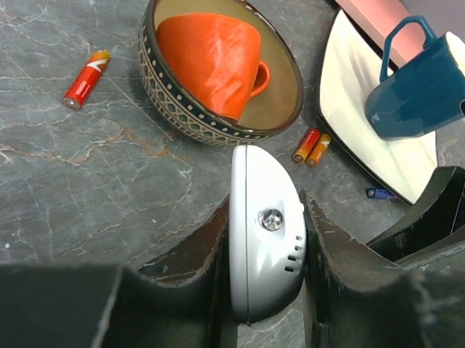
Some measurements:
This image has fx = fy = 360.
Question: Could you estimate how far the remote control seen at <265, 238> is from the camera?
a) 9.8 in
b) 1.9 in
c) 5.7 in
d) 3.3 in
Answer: d

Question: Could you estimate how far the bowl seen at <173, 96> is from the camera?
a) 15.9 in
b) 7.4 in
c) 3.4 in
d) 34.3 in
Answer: b

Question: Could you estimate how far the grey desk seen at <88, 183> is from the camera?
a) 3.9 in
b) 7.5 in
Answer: b

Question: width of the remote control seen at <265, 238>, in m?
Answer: 0.018 m

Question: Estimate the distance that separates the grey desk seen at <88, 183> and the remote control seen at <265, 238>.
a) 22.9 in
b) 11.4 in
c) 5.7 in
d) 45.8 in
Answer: c

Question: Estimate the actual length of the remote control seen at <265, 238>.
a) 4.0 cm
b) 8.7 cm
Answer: a

